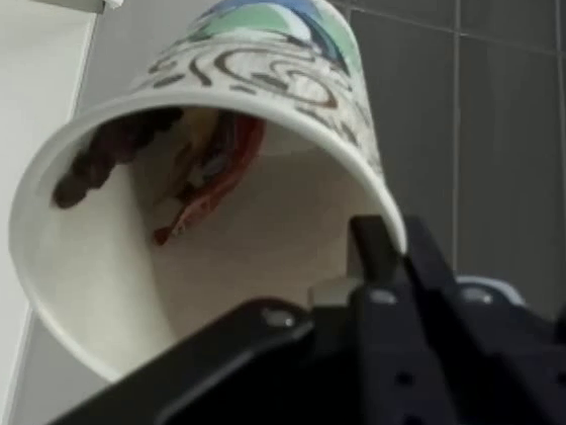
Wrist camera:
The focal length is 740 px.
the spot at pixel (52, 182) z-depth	0.164 meters
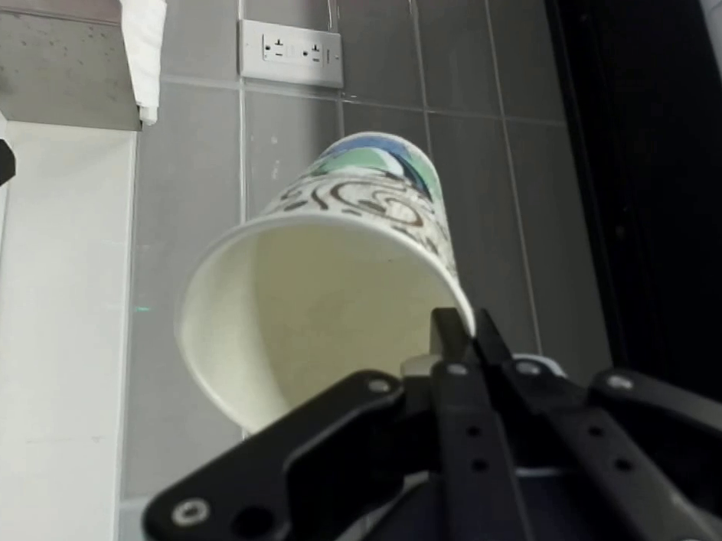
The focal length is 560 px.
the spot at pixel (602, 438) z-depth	0.095 meters
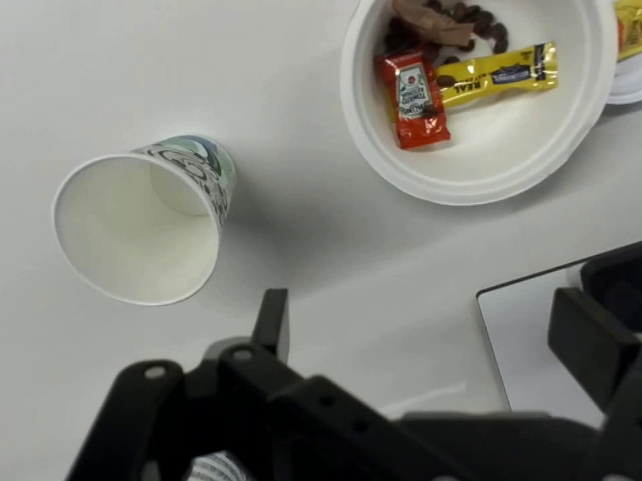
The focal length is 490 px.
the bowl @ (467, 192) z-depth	0.314 meters
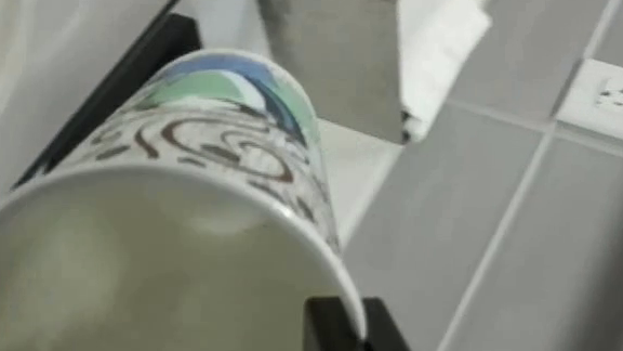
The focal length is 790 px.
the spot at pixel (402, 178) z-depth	0.666 meters
